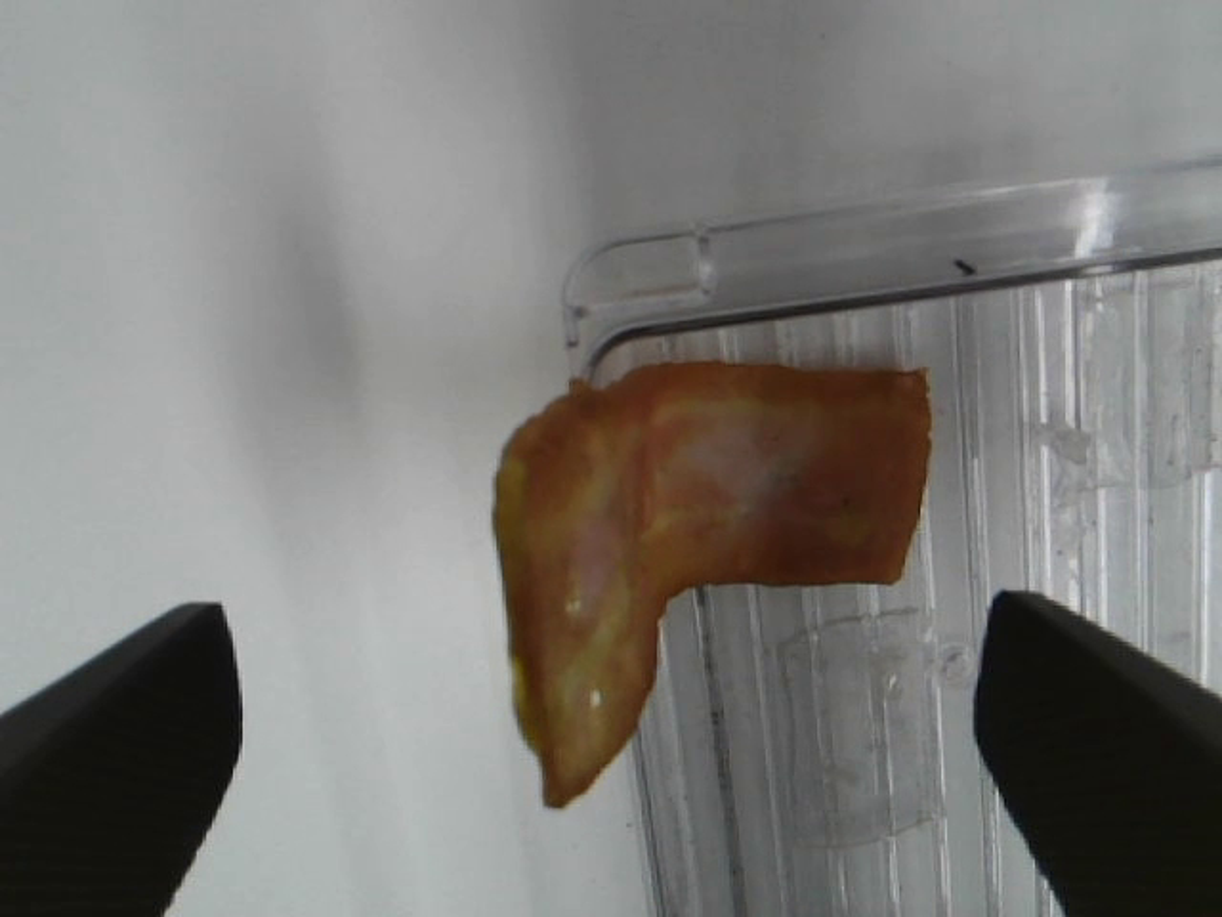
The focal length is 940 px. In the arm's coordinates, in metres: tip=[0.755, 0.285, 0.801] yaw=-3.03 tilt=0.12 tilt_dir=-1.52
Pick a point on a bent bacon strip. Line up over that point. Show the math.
Bent bacon strip: at (709, 497)
Going straight down, the gripper lands at: (606, 664)
Gap right in the picture ≈ 0.020 m
Gap up in the picture ≈ 0.003 m
Picture right, in the arm's axes = (cos(yaw), sin(yaw)) = (cos(-3.03), sin(-3.03)) = (-0.994, -0.111)
Picture up, in the arm's axes = (-sin(yaw), cos(yaw)) = (0.111, -0.994)
Move = gap right × picture right + gap up × picture up = 0.020 × (-0.994, -0.111) + 0.003 × (0.111, -0.994) = (-0.020, -0.005) m
Target = tip + move = (0.755, 0.285) + (-0.020, -0.005) = (0.735, 0.280) m
Length of the move = √((-0.020)² + (-0.005)²) = 0.021 m
Lined up already (within 0.02 m)? 0.021 ≥ 0.02, so no
